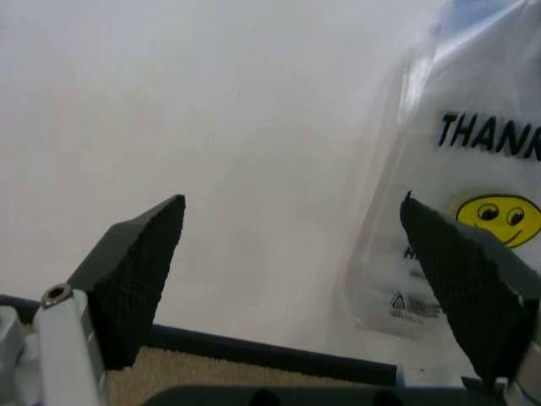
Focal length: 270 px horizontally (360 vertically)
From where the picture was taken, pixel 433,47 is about 29.3 centimetres away.
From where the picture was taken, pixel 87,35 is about 31.7 centimetres away.
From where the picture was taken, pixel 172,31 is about 31.4 centimetres away.
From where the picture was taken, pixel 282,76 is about 33.2 centimetres away.
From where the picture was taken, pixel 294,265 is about 45.9 centimetres away.
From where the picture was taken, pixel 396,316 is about 42.1 centimetres away.
